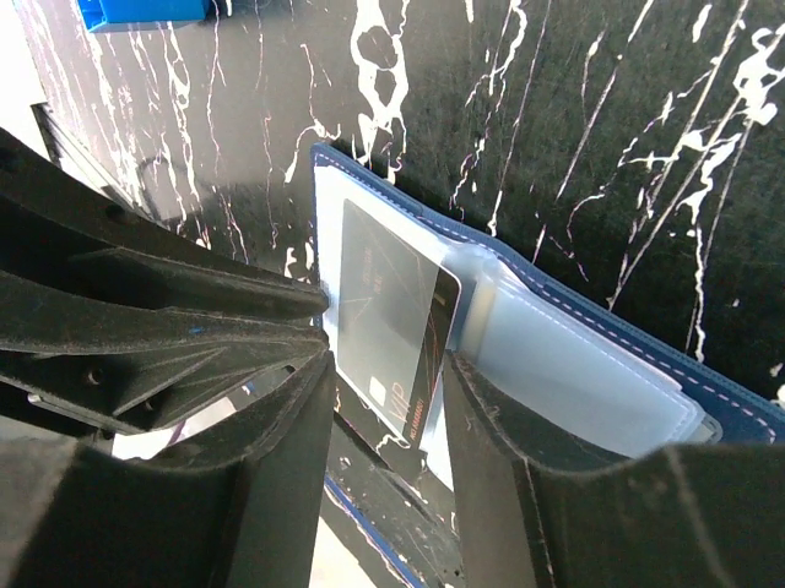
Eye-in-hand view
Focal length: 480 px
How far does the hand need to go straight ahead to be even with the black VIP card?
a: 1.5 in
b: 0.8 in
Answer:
b: 0.8 in
